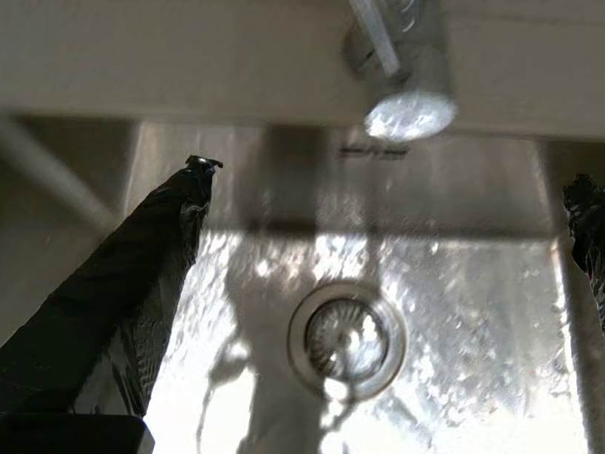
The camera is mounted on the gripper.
the spot at pixel (383,214) distance from lens = 44.5 cm
the spot at pixel (203,437) depth estimate = 44.4 cm
the spot at pixel (244,292) distance to camera = 48.1 cm
